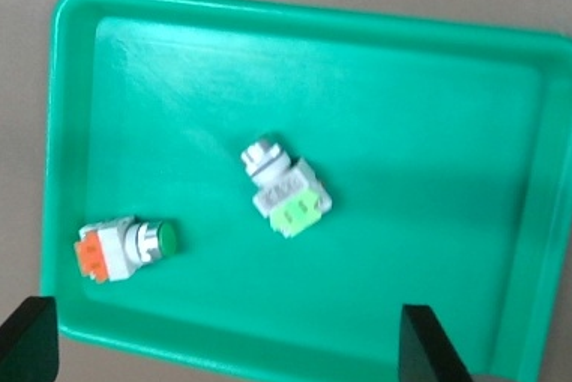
the orange-topped button near (123,248) measured length: 6.8 centimeters
the orange-topped button near (123,248)_width: 3.9 centimeters
straight-line distance the orange-topped button near (123,248) to the green tray near (562,200): 27.8 centimeters
the green tray near (562,200) vs the orange-topped button near (123,248) nearer: the green tray
